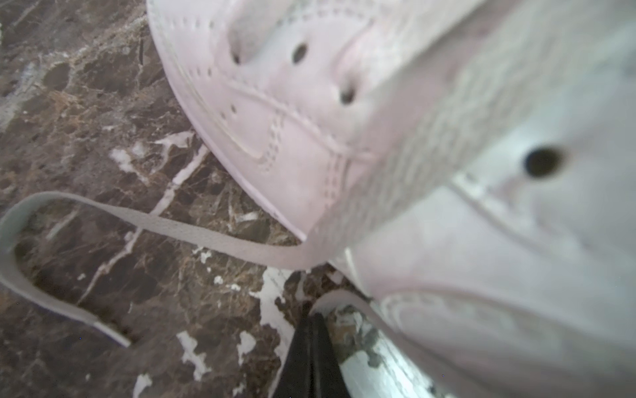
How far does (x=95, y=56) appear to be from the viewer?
5.17 inches

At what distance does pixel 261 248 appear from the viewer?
10.6 cm

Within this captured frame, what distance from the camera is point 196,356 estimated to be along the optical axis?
0.10 m

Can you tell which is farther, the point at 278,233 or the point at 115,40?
the point at 115,40

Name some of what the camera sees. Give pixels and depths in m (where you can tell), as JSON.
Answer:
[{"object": "sneaker", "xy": [310, 113], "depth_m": 0.045}, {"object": "loose lace", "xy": [179, 229]}, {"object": "white lace", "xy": [364, 310]}, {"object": "table", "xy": [103, 103], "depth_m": 0.125}]

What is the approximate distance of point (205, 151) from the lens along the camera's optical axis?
0.385ft

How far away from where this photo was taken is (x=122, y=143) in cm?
11.9

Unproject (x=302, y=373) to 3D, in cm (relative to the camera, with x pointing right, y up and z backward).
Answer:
(-0.2, -4.6, -6.3)

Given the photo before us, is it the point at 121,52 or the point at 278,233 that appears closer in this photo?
the point at 278,233

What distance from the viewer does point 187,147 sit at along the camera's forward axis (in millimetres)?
118

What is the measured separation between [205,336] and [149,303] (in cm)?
3.0

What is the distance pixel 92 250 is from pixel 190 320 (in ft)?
0.20

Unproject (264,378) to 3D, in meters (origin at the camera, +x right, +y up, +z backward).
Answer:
(-0.019, -0.072, -0.095)

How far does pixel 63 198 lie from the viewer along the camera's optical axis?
0.369ft

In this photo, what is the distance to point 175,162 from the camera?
116 mm

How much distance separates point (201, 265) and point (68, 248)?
0.07 m

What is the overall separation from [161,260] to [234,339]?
4.9 centimetres

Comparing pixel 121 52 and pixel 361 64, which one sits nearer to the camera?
pixel 361 64
